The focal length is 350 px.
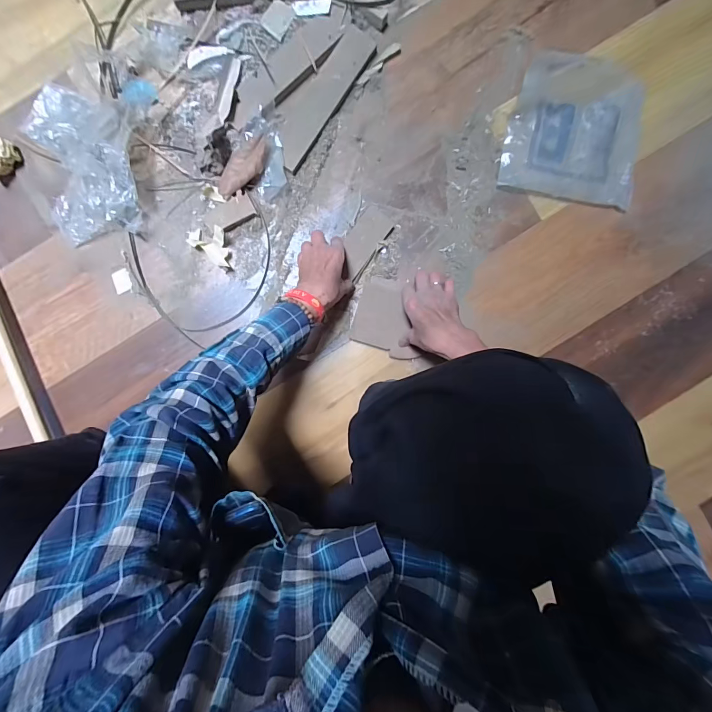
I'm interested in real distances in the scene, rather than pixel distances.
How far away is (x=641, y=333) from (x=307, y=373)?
1.951ft

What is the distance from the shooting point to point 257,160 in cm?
55.7

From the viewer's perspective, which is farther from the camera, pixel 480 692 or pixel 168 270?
pixel 168 270

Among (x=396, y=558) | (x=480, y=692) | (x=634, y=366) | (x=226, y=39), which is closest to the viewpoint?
(x=480, y=692)

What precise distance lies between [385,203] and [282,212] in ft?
0.570

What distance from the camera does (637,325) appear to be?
2.057 ft

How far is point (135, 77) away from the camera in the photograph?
1.877ft

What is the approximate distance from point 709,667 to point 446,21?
82.8 cm

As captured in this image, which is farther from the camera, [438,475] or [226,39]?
[226,39]

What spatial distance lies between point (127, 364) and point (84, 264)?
0.587ft

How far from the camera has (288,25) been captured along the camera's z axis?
566 millimetres

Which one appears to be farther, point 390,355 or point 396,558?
point 390,355

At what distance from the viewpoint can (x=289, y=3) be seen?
0.572 m

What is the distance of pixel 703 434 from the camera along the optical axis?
65.1 centimetres

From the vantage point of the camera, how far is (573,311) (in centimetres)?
60.6

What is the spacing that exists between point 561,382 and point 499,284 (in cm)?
45.5

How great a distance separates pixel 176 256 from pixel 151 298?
0.268ft

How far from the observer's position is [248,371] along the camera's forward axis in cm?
38.3

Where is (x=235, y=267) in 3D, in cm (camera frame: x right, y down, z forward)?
(-20.3, -15.0, 60.0)

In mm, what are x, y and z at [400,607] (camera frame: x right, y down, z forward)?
(24, 135, 191)

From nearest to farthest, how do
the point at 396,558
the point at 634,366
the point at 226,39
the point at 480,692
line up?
the point at 480,692 → the point at 396,558 → the point at 226,39 → the point at 634,366

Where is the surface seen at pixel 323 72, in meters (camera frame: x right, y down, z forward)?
(-0.052, -0.454, 0.569)

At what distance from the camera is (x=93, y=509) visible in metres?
0.243
